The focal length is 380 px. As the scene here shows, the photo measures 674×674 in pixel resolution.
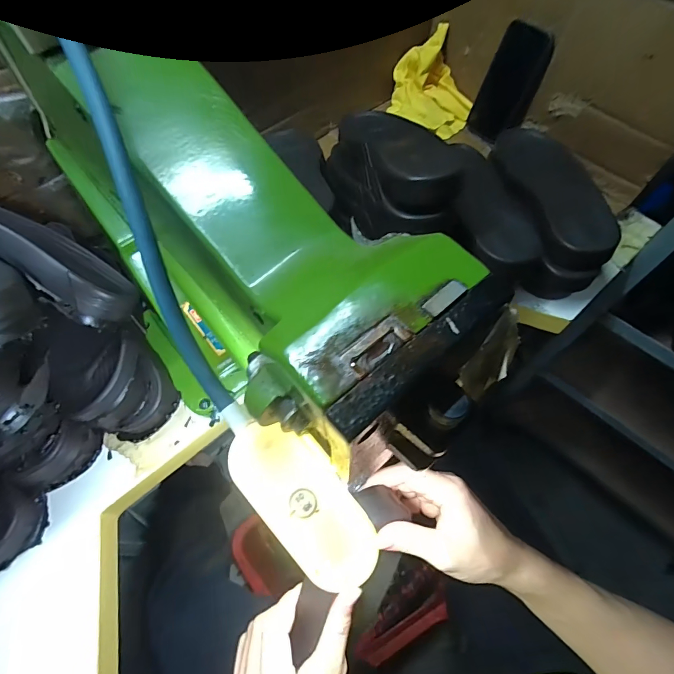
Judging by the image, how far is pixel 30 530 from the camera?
399 millimetres

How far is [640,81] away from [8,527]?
0.936 metres

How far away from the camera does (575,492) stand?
38.52 inches

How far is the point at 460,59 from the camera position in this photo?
685 mm

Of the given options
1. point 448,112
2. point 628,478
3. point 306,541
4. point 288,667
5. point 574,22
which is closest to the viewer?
point 306,541

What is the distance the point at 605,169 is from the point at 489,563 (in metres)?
0.630

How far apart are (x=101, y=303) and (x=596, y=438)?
3.673ft

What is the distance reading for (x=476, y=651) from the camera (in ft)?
2.318

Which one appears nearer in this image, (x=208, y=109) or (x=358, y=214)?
(x=208, y=109)

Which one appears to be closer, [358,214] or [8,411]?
[8,411]

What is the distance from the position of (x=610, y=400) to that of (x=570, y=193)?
49.8 cm

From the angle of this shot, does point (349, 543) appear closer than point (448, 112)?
Yes

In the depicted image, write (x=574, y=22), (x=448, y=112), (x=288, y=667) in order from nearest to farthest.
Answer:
1. (x=288, y=667)
2. (x=574, y=22)
3. (x=448, y=112)

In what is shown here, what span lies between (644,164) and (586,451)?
0.746 meters

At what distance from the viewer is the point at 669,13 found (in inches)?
18.52

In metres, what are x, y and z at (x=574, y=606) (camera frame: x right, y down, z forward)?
(0.184, 0.209, 0.296)

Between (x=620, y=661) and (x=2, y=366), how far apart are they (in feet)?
1.789

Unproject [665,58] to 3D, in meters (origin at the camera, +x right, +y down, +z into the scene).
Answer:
(0.422, -0.359, 0.492)

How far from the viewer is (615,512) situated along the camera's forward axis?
99.1cm

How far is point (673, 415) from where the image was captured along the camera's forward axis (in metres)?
0.711

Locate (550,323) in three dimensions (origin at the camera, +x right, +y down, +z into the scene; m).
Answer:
(0.296, -0.019, 0.532)

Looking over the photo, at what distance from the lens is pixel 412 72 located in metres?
0.708

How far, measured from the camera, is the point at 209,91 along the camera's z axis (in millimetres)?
188
